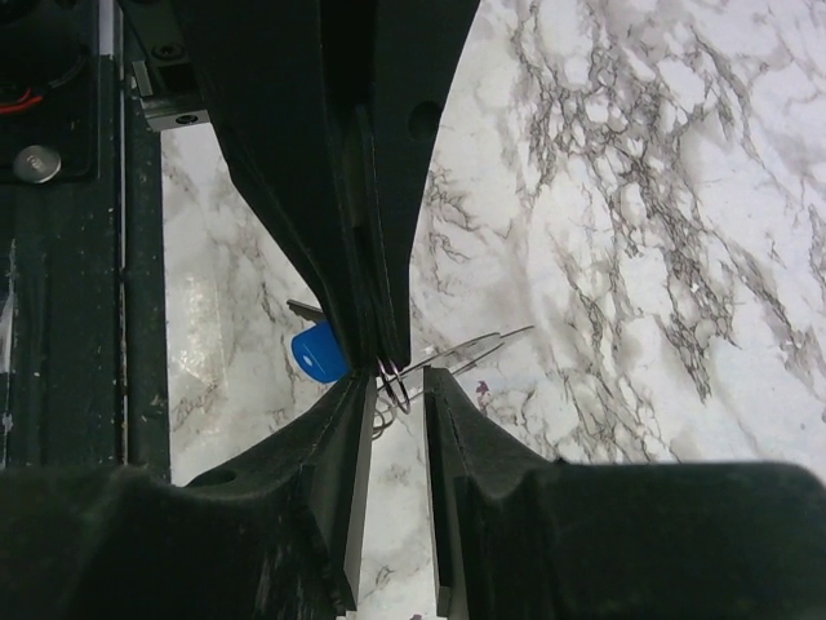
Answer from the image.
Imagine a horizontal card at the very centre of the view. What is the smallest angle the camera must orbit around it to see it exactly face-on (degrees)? 18°
